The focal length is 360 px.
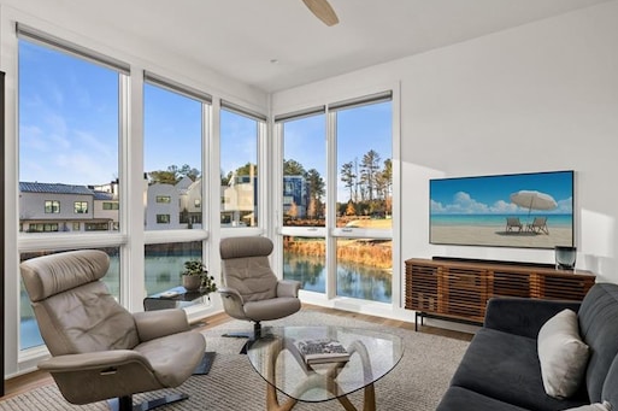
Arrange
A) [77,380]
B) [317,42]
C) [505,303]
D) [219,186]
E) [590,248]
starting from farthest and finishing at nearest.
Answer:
[219,186] → [317,42] → [590,248] → [505,303] → [77,380]

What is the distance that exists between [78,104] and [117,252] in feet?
4.76

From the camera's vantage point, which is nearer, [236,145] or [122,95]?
[122,95]

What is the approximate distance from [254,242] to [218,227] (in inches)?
36.3

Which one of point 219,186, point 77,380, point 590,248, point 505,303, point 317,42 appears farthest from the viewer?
point 219,186

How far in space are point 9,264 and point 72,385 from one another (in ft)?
5.33

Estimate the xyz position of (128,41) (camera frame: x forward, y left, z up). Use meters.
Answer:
(3.68, 1.80, 1.62)

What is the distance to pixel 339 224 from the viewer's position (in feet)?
16.2

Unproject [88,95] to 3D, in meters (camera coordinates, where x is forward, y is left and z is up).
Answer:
(3.49, 2.10, 1.03)

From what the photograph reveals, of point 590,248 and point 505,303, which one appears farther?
point 590,248

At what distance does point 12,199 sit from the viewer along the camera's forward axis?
111 inches

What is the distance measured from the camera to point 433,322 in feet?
13.2

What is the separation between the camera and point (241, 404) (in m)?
2.28

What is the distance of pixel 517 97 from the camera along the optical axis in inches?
144

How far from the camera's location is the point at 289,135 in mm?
5441

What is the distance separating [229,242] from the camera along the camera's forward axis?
3.75 meters

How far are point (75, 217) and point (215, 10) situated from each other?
2.26 meters

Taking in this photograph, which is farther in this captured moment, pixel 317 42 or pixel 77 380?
pixel 317 42

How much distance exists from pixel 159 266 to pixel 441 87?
12.2ft

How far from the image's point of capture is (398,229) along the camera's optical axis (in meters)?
4.31

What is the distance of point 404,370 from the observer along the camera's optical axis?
2.78 m

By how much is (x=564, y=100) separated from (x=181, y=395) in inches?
160

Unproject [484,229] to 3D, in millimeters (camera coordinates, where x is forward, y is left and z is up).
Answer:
(3743, -1820, -256)
